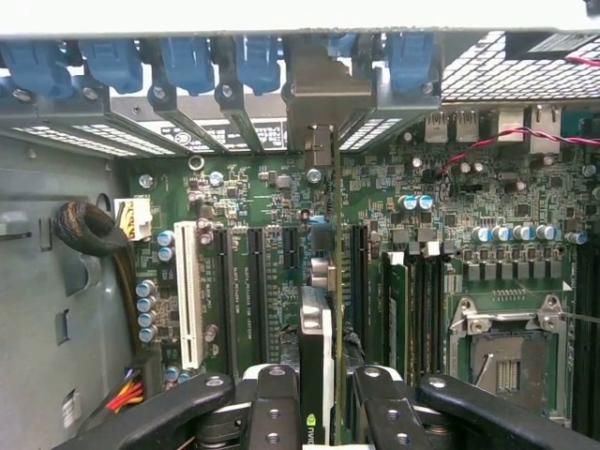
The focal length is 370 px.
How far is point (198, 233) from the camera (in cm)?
21.9
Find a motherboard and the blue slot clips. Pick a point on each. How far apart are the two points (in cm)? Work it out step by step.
Motherboard: pixel (440, 244), depth ≈ 21.1 cm
Blue slot clips: pixel (187, 61), depth ≈ 9.6 cm
Offset in the image plane ≈ 12.2 cm
Depth offset = 21.1 - 9.6 = 11.5 cm
Distance = √(offset in the image plane² + depth offset²) = √(12.2² + 11.5²) = 16.8 cm
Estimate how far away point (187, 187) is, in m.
0.220
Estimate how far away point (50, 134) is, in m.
0.137
